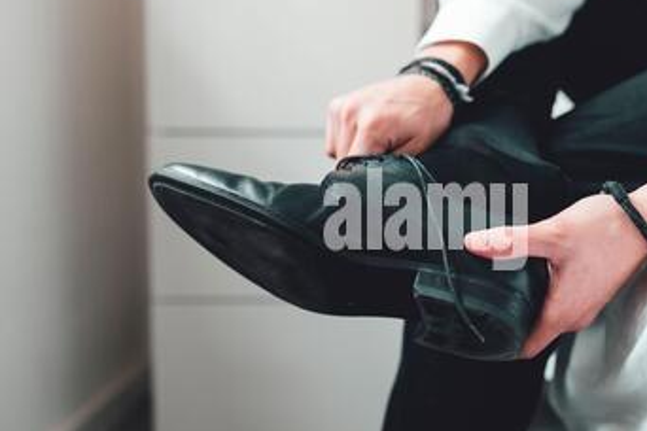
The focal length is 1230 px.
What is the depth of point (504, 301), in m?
0.815
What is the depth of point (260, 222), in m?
0.840
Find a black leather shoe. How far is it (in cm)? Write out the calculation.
Pixel: (354, 273)
Endpoints: (150, 182), (532, 318)
Span in the image = √((532 - 150)² + (318 - 182)²) = 405 px
Actual span ≈ 28.0 cm
Depth = focal length × actual span / span in the image = 1230 × 28.0 / 405 = 85.0 cm
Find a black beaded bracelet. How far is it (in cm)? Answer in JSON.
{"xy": [638, 220], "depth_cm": 85.8}
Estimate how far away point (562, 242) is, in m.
0.836
